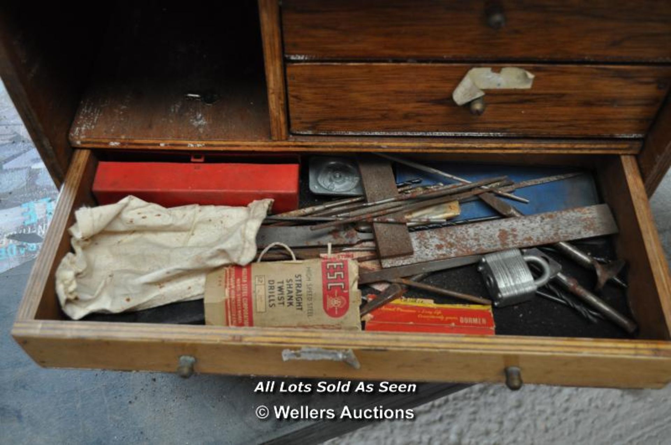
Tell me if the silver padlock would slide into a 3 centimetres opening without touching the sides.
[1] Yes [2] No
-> 2
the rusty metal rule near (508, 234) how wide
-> 2.3 centimetres.
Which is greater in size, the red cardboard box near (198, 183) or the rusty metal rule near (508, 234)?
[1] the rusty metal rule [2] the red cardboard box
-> 1
